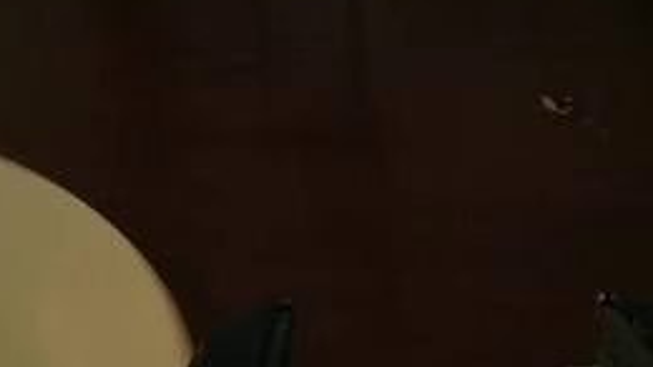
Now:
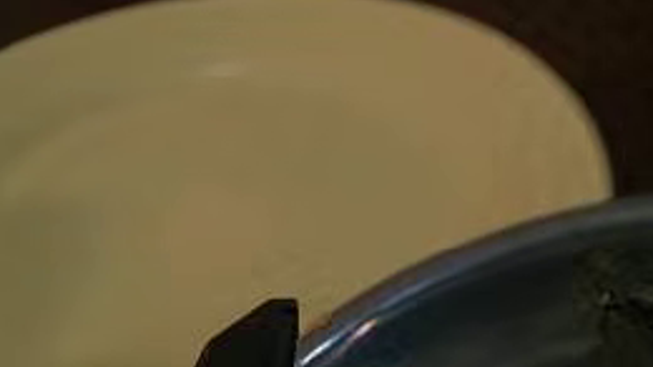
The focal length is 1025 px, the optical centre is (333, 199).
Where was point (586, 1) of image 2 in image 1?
[612, 152]
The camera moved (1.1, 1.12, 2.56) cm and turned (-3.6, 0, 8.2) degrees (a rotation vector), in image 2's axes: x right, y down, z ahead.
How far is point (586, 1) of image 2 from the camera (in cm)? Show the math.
Match in image 1: (612, 152)
Lens distortion: small
Without the rotation = (612, 152) rotated by (3.6, 0, -8.2) degrees = (599, 48)
Parallax in y = 48 - 1 = 47 px
Pixels from centre = 48 - 199 = -151 px
Depth = (focal length × move down - pixels from centre × move ahead) / parallax = (1025 × 1.12 - (-151) × 2.56) / 47 = (1148 - (-386.56)) / 47 = 1534.56 / 47 = 32.7 cm
